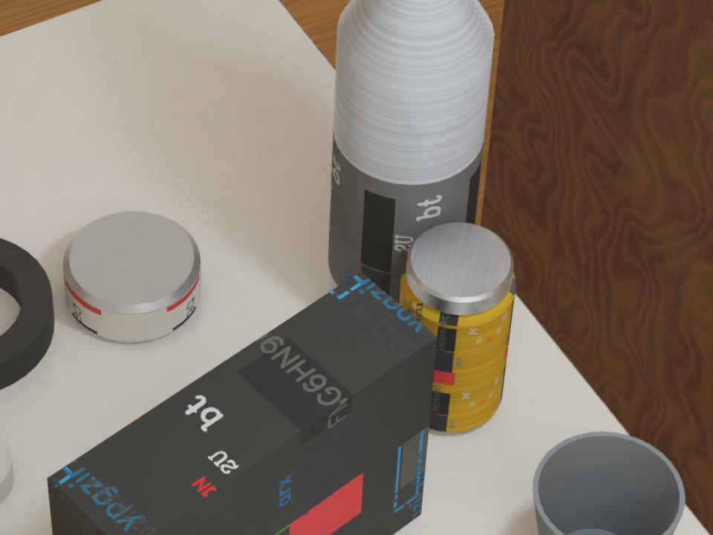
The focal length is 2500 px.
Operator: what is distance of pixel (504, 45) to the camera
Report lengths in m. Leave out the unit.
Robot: 2.03
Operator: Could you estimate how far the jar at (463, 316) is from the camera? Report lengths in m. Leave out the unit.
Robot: 1.43
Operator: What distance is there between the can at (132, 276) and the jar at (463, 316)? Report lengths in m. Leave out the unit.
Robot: 0.23
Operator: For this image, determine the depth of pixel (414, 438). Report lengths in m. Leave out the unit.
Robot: 1.40
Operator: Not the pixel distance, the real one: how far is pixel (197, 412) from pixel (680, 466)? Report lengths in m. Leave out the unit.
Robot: 0.81
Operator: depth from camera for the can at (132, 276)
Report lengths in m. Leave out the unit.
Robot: 1.54
